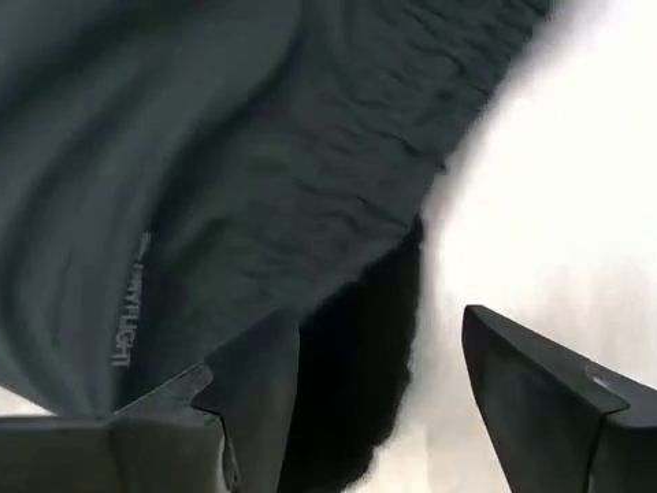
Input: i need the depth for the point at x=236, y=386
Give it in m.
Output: 0.066 metres.
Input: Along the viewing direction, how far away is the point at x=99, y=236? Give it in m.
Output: 0.178 metres.
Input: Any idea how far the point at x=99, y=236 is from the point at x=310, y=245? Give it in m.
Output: 0.086 metres.
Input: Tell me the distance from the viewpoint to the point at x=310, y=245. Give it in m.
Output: 0.165 metres.
